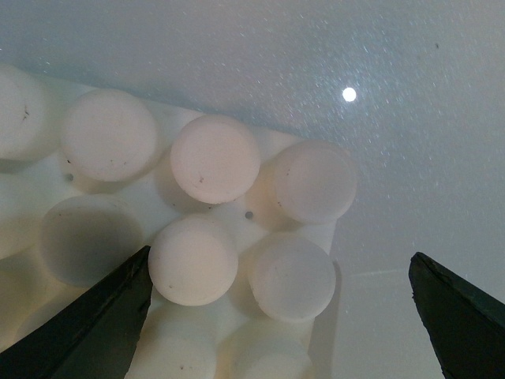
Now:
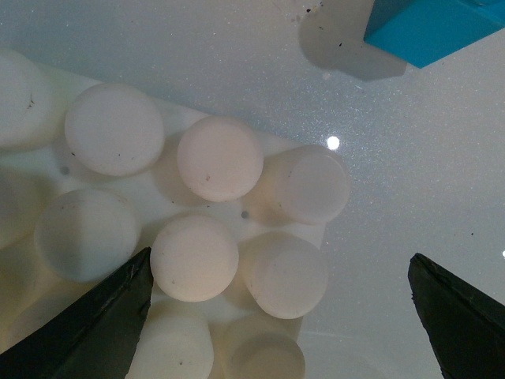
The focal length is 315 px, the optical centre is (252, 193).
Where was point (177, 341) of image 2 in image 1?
moved
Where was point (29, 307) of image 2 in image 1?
moved
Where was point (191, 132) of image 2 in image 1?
moved
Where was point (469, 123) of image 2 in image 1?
out of view
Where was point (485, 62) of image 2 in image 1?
out of view
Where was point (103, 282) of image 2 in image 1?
on the gripper
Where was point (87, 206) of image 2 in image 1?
moved
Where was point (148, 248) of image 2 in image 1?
on the gripper
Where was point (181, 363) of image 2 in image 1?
moved
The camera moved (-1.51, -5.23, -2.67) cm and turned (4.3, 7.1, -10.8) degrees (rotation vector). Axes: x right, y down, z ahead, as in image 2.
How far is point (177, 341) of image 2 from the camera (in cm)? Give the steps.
Same point in image 1: it moved, so can't triangulate
Estimated depth: about 9.5 cm
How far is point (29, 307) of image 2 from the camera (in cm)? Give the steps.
Same point in image 1: it moved, so can't triangulate
Estimated depth: about 9.1 cm
